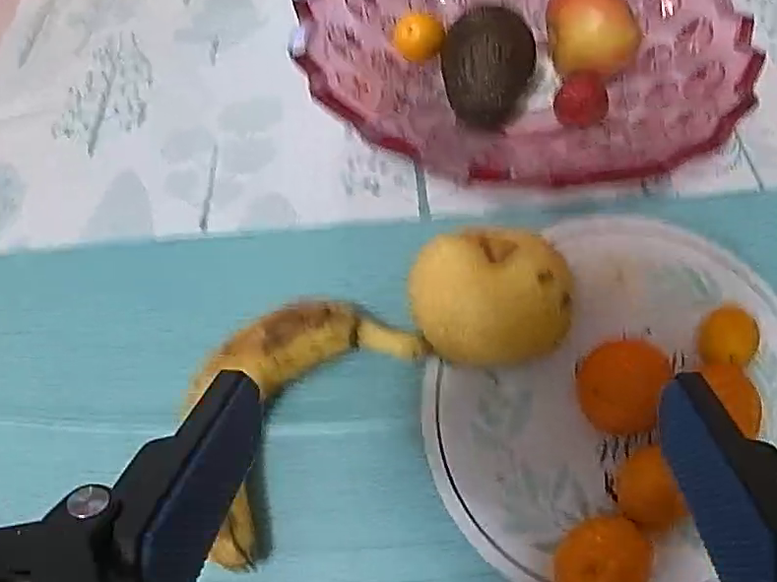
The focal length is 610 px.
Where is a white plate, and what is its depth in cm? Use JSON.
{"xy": [518, 463], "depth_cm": 25.6}
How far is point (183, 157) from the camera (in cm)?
35.7
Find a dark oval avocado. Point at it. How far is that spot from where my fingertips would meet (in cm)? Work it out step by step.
Where the fingertips would meet: at (451, 379), depth ≈ 13.1 cm
Dark oval avocado: at (491, 49), depth ≈ 33.5 cm
Forward = object depth - fingertip depth = 33.5 - 13.1 = 20.4 cm
Right of the fingertips ≈ 2.3 cm
Down from the fingertips ≈ -13.3 cm
Total distance = √(forward² + right² + down²) = √(20.4² + 2.3² + (-13.3)²) = 24.5 cm
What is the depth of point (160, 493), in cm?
7.2
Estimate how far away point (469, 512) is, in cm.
24.4
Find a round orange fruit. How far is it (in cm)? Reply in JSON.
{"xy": [606, 555], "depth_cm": 20.1}
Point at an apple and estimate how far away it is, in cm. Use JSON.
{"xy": [595, 32], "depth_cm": 34.0}
